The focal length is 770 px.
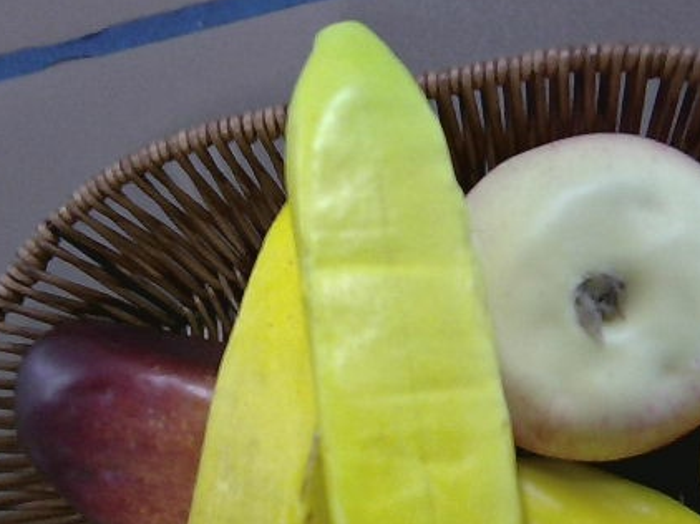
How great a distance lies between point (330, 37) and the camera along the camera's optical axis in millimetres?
156

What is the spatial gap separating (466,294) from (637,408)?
53mm

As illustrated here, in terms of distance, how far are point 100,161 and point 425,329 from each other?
19.3cm

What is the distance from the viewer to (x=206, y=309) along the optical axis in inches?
10.24

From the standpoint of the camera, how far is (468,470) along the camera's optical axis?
128 mm

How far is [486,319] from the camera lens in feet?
0.440

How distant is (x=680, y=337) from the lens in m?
0.156

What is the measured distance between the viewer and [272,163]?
9.05 inches

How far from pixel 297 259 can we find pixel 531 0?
6.02 inches

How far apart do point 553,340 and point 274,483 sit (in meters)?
0.065

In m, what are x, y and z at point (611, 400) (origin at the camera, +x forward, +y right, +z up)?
(0.158, 0.055, -0.029)

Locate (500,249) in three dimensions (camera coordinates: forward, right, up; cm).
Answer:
(16.8, 3.3, 0.3)

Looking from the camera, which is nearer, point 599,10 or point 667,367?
point 667,367

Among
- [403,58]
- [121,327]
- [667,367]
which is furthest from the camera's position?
[403,58]

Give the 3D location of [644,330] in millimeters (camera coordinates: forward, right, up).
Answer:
(157, 61, -14)

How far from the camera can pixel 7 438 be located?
0.250m

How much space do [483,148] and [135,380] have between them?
0.385 ft

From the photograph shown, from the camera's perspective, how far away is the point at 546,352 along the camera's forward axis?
16.1 centimetres

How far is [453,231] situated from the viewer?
0.137m

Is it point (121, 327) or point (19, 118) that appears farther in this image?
point (19, 118)

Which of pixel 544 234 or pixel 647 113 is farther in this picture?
pixel 647 113

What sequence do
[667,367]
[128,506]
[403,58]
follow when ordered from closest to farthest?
[667,367] < [128,506] < [403,58]

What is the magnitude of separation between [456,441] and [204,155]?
131 mm
